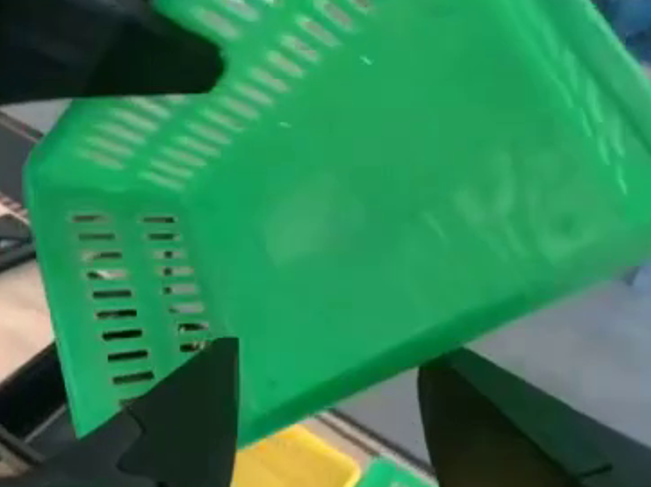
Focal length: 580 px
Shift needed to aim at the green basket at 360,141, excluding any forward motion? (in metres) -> Jog 0.015 m right and 0.028 m up.
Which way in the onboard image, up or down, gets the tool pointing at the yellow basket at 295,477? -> Down, as the camera sees it.
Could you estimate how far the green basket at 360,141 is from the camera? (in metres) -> Around 0.176 m.
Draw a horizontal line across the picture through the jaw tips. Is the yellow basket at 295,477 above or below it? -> In the picture, the yellow basket at 295,477 is below the jaw tips.
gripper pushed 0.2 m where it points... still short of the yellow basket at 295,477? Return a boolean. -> True
